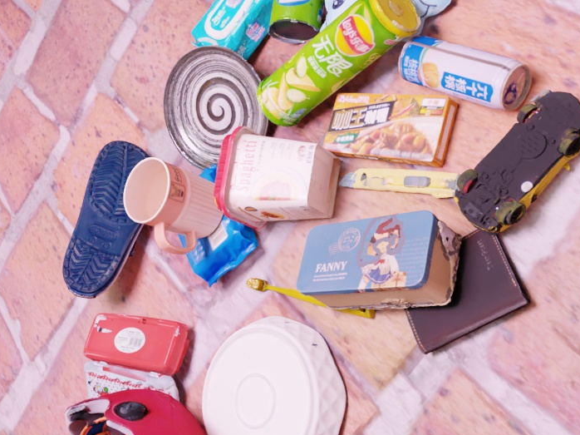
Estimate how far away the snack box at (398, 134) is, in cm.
88.4
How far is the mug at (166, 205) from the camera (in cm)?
96.8
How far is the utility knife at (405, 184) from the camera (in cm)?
86.6
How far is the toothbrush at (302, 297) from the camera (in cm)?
92.0
